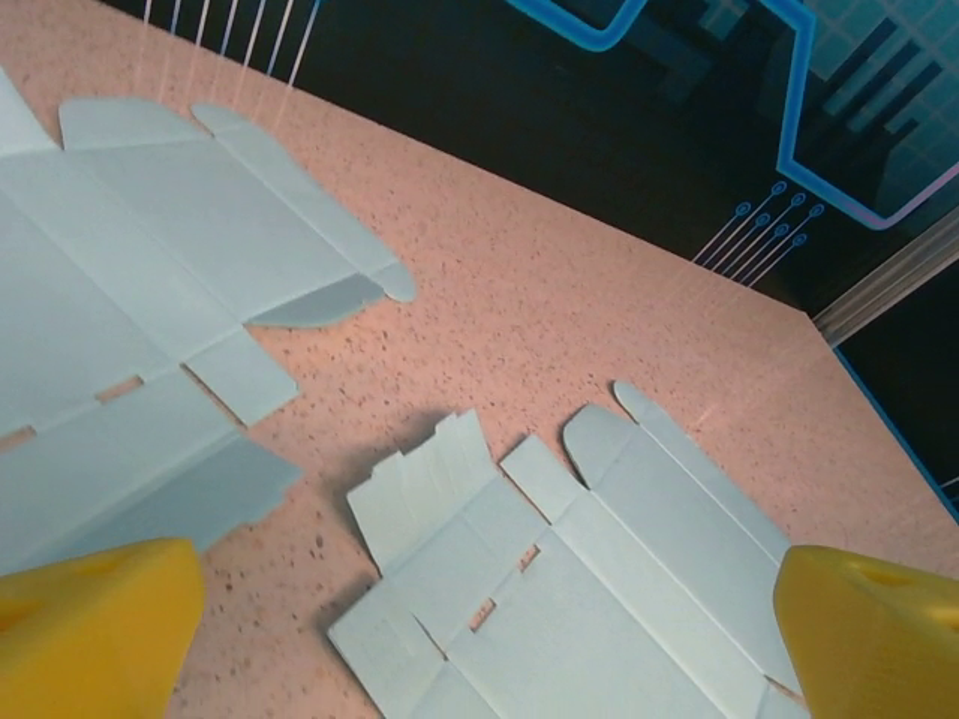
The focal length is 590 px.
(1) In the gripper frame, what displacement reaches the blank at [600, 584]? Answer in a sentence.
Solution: In the end effector's own frame, reaching the blank at [600, 584] takes a move of 6.2 cm to the right, 18.3 cm down and 16.2 cm forward.
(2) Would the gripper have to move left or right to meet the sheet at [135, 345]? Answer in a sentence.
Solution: In this image, the sheet at [135, 345] sits on the gripper's left.
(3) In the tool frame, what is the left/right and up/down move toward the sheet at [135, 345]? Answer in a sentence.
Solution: To line the gripper up with the sheet at [135, 345] in its own frame, it should move 16.3 cm to the left and 4.3 cm down.
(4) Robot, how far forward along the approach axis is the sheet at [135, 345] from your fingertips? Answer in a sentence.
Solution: Depth-wise, along the approach, the sheet at [135, 345] lies in front of the fingers by 17.1 cm.
